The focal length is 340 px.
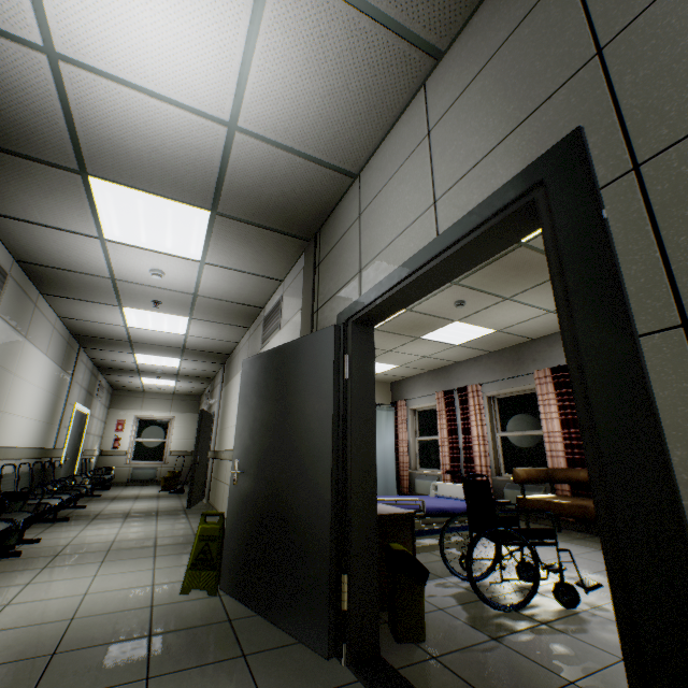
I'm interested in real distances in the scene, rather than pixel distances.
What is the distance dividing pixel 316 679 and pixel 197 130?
3443 millimetres

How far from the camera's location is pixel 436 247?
1.73m

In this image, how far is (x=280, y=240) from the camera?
3.65m

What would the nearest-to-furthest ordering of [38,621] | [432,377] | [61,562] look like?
[38,621]
[61,562]
[432,377]

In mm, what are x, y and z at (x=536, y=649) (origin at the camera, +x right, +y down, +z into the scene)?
(1189, 1884, 2119)

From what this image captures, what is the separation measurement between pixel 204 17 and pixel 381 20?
3.02ft

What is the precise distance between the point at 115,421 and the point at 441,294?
12.7 m

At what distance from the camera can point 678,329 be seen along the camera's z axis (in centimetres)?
86

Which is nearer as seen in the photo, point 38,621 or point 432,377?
point 38,621

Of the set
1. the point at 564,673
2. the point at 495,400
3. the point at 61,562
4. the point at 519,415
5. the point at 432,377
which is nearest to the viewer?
the point at 564,673

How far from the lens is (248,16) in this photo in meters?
1.78

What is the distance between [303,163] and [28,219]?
9.41ft

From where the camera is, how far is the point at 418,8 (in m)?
1.74

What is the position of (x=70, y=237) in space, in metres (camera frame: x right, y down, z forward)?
(-2.89, -1.13, 3.63)

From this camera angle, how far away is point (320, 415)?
2438 millimetres

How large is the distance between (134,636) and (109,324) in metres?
5.32

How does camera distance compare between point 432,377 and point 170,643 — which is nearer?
point 170,643

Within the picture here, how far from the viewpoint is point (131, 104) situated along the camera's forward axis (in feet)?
7.36

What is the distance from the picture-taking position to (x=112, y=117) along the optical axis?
7.64ft

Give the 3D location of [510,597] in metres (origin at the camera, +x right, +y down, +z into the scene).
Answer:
(1.40, 2.14, 2.90)

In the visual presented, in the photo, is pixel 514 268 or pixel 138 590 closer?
pixel 138 590

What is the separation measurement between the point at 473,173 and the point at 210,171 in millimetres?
2127

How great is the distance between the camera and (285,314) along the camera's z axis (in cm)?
422
